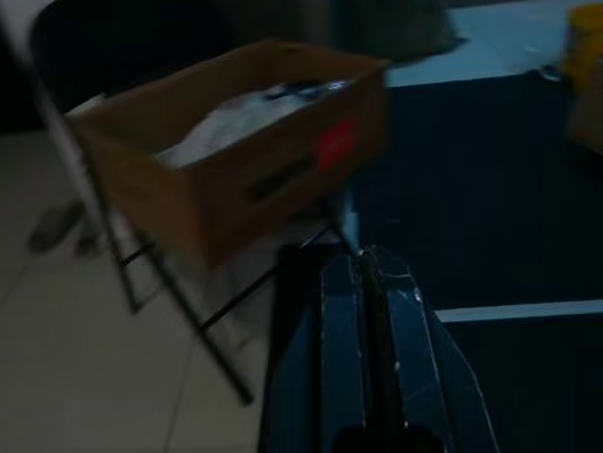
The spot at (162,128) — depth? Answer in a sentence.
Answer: I'd estimate 37.3 inches.
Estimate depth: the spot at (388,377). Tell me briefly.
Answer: About 2.7 inches.
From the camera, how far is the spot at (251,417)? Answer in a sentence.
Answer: Its depth is about 39.3 inches.
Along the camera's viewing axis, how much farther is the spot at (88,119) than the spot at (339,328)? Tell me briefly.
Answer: Roughly 30.6 inches.
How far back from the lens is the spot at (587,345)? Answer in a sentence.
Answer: The depth is 39.6 inches.
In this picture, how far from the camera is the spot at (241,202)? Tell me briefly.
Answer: Maybe 29.4 inches.
